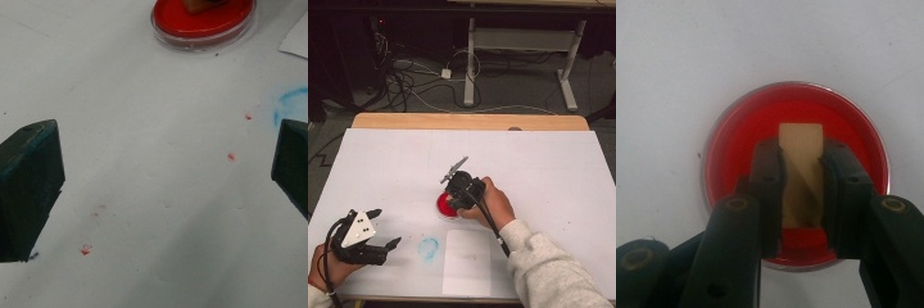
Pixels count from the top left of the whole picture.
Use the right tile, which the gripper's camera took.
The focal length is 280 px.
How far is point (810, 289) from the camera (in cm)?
12.1
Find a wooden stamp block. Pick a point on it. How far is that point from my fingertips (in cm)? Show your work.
Where the fingertips would meet: pixel (798, 170), depth ≈ 11.2 cm
Wooden stamp block: pixel (801, 167), depth ≈ 8.7 cm
Forward = object depth - fingertip depth = 8.7 - 11.2 = -2.5 cm
Right of the fingertips ≈ -0.1 cm
Down from the fingertips ≈ -0.2 cm
Straight-line distance = √(forward² + right² + down²) = √((-2.5)² + (-0.1)² + (-0.2)²) = 2.5 cm
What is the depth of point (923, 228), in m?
0.061
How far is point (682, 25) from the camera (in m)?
0.143
